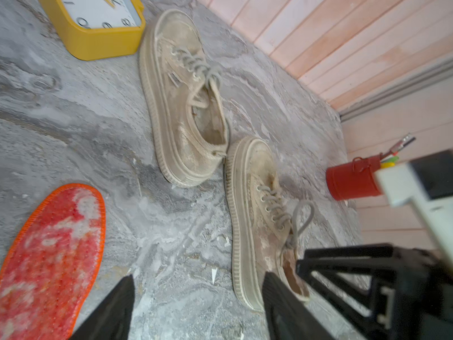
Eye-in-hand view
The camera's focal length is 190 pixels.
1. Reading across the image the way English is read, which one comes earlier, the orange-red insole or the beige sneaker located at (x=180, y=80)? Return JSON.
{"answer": "the orange-red insole"}
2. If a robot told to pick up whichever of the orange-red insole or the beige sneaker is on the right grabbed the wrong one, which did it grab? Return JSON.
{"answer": "the orange-red insole"}
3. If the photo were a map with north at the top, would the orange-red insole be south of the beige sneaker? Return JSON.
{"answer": "yes"}
